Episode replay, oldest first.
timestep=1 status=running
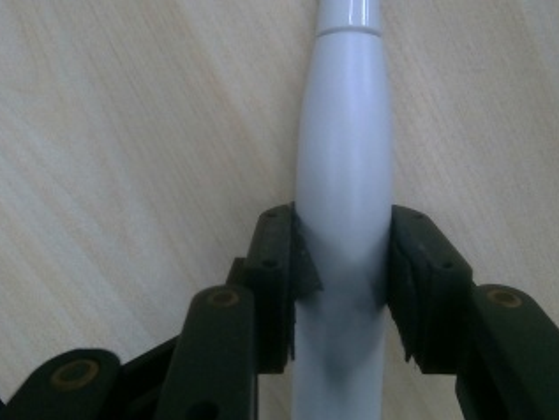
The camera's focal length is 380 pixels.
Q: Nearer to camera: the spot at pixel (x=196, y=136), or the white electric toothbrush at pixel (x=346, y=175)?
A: white electric toothbrush at pixel (x=346, y=175)
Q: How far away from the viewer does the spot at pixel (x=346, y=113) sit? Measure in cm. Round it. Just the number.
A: 9
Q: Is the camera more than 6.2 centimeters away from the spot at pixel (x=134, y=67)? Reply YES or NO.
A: YES
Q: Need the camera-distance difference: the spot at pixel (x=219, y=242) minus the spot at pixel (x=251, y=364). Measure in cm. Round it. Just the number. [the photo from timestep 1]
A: 8
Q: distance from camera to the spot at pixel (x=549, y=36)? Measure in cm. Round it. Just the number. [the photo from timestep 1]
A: 12
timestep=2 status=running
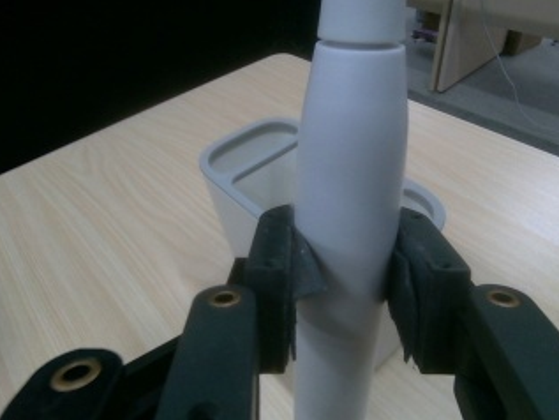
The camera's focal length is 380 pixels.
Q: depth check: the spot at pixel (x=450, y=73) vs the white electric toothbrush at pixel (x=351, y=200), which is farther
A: spot at pixel (x=450, y=73)
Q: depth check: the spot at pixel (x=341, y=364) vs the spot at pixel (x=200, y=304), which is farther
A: spot at pixel (x=341, y=364)
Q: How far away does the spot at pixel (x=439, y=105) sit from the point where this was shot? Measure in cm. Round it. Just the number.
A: 169
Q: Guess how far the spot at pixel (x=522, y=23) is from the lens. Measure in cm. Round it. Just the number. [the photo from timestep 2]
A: 133
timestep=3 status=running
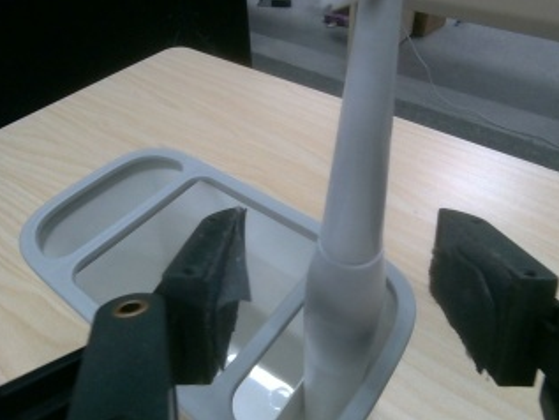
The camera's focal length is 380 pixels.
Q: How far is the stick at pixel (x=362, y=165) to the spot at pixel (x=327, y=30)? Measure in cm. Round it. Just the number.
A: 229
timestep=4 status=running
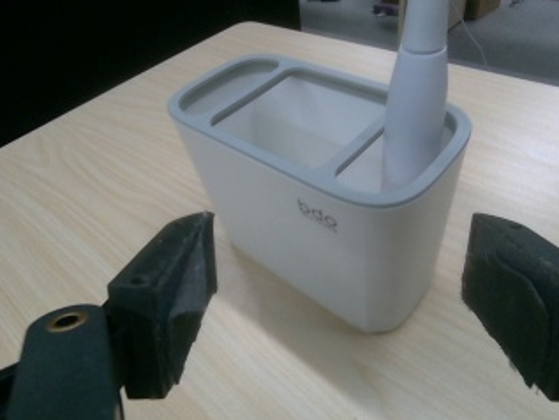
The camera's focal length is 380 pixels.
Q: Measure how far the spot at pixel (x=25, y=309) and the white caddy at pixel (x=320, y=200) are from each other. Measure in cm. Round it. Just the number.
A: 24
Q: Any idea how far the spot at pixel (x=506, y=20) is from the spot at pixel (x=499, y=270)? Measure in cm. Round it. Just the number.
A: 237
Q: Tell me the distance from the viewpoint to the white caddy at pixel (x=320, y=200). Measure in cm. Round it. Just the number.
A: 15
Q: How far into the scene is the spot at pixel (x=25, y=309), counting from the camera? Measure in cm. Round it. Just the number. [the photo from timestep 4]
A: 28
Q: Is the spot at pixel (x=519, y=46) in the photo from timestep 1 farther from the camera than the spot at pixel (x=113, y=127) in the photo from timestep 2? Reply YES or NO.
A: NO
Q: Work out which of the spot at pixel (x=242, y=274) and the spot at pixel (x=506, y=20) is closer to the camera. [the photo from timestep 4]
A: spot at pixel (x=242, y=274)
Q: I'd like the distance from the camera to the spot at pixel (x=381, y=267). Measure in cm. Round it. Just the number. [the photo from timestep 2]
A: 9
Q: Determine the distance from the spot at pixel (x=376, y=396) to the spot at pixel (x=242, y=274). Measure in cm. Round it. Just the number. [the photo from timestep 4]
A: 11
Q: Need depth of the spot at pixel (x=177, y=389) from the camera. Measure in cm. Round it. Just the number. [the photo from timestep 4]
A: 22
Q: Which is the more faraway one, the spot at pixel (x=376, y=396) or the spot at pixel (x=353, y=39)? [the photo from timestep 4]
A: spot at pixel (x=353, y=39)
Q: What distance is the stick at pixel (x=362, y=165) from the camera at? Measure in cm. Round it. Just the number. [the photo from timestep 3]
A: 7
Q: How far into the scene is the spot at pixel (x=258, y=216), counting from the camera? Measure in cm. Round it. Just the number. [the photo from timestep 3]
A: 17
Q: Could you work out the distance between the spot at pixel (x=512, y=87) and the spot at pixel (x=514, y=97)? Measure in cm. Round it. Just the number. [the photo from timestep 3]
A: 9
